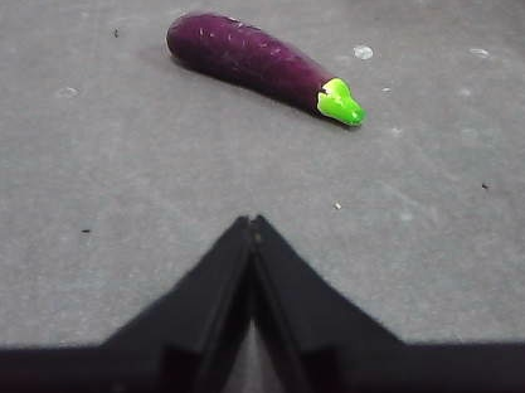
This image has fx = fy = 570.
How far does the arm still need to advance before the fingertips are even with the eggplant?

roughly 27 cm

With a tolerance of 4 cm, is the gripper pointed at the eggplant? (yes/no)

yes

